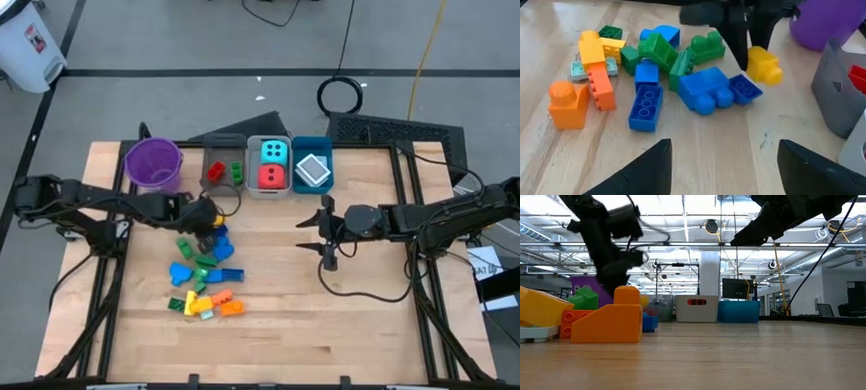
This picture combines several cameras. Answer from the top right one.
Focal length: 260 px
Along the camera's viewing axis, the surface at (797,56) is 471 mm out.
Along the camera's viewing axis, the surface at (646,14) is 533 mm out.
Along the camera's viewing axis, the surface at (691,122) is 341 mm out.
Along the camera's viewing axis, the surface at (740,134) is 332 mm out.
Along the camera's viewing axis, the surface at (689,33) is 499 mm out.
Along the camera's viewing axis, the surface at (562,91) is 293 mm out.
